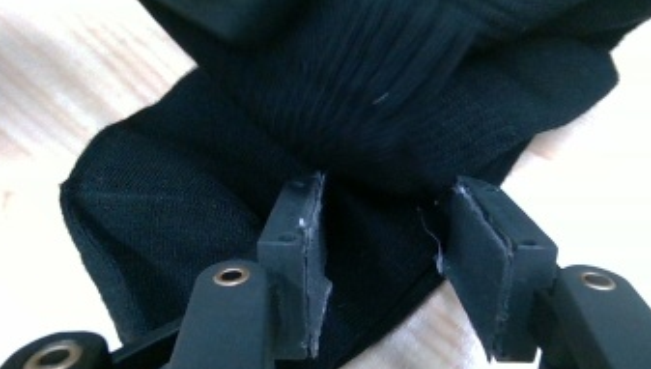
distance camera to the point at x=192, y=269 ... 9.3 centimetres
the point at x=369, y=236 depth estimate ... 9.6 centimetres
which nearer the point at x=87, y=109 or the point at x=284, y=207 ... The point at x=284, y=207
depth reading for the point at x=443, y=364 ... 9.5 centimetres
